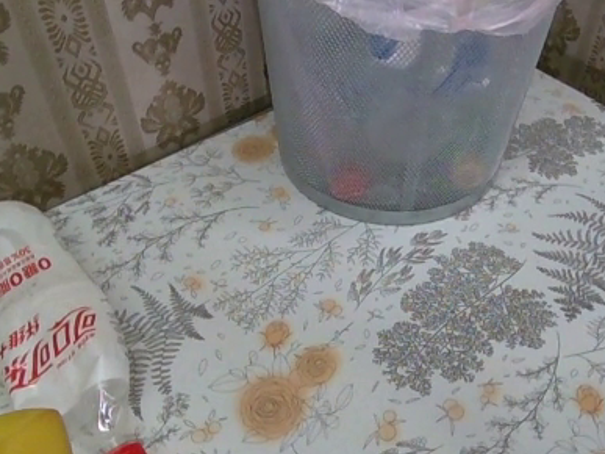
Prompt: Tell me which of pixel (189, 268) and pixel (103, 362) sits nearer to the lens. Reply in plain English.
Response: Closer: pixel (103, 362)

Prompt: Is it the case that the grey bin near (421, 41) lies farther from the camera than pixel (180, 82)? (Y/N)
Response: N.

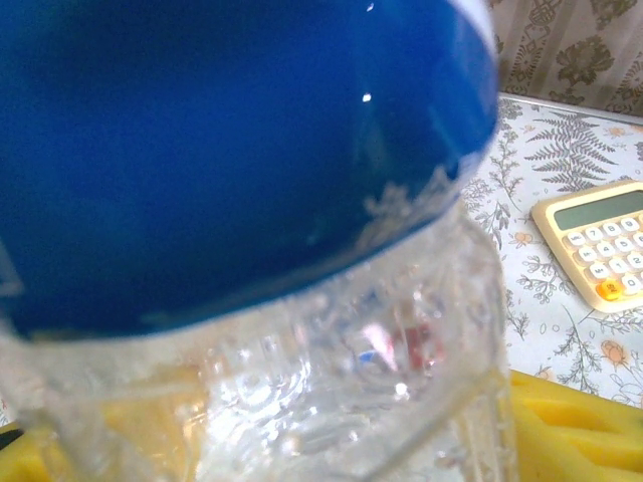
Prompt: Tell me which of the calculator near (597, 246) and pixel (502, 221) sits nearer to the lens. Reply in plain English.
Response: Closer: the calculator near (597, 246)

Prompt: Is it the case that pixel (595, 191) lies farther from the camera than pixel (526, 24)? (Y/N)
Response: N.

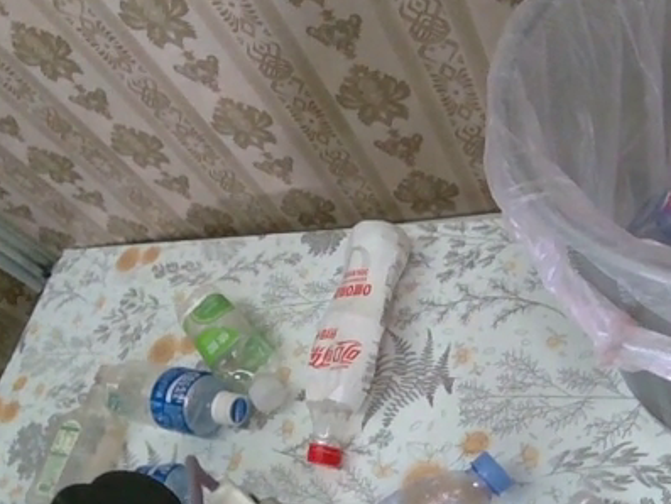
Prompt: Tell me which of pixel (490, 381) and pixel (183, 232) sits nearer to the lens. Reply in plain English.
Response: Closer: pixel (490, 381)

Prompt: Is it the case that pixel (536, 98) lies farther from the camera than pixel (619, 249)? (Y/N)
Response: Y.

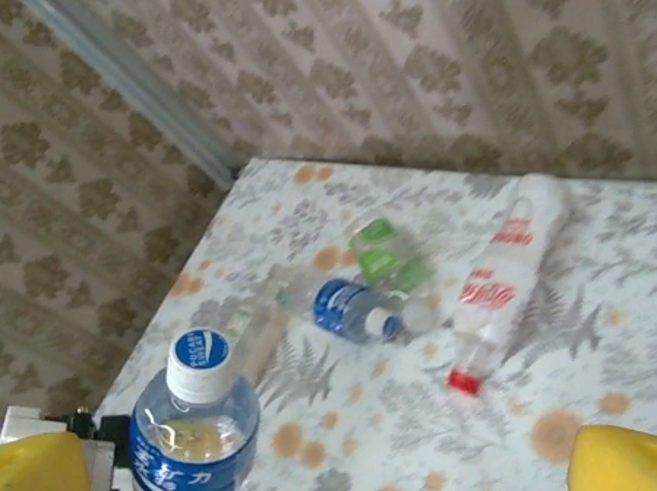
Prompt: Tell me which of the held bottle near (193, 437) and pixel (520, 462) sits nearer to the lens. Reply in plain English.
Response: Closer: the held bottle near (193, 437)

Prompt: Is it the case that pixel (584, 51) lies farther from the camera than pixel (559, 151)? (Y/N)
Response: N.

